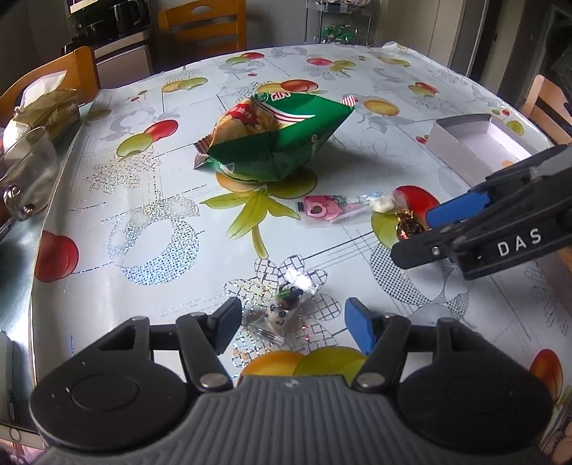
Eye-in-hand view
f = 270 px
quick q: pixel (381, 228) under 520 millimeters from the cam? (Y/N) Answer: Y
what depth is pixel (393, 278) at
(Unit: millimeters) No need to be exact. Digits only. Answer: 191
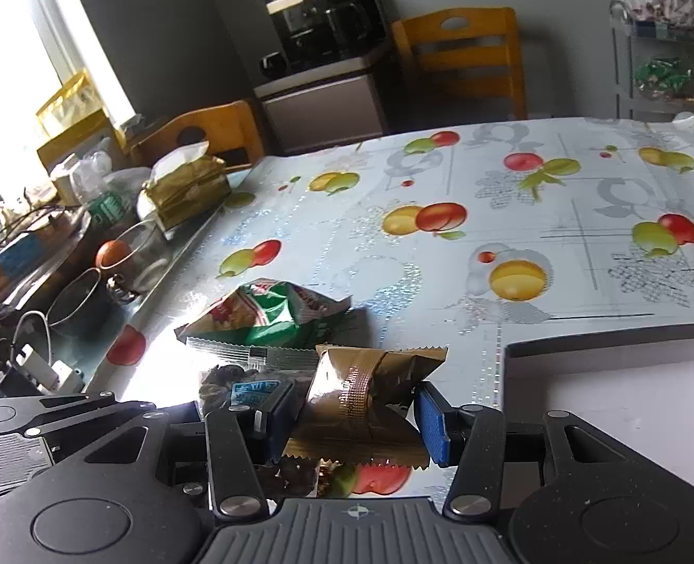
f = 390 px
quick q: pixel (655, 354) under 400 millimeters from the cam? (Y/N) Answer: Y
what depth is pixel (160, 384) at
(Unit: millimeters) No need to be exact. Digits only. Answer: 390
